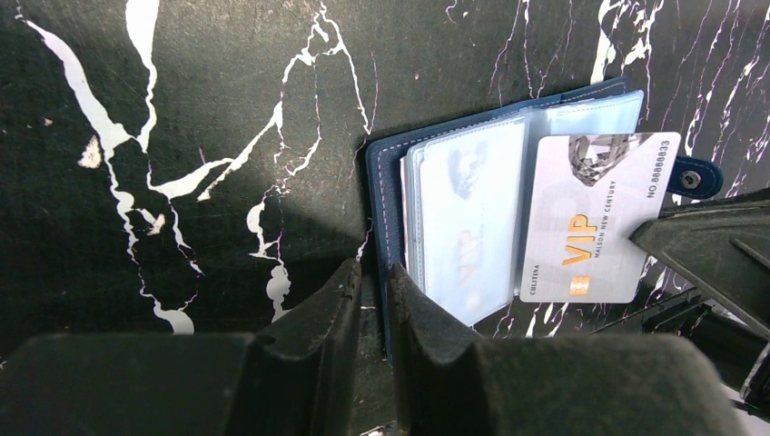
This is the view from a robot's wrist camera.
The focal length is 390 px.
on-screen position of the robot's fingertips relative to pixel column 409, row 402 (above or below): above
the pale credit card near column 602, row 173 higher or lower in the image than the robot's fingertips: higher
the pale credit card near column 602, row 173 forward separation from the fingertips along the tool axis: 1.5 inches
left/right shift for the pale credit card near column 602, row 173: 3.8 inches to the right
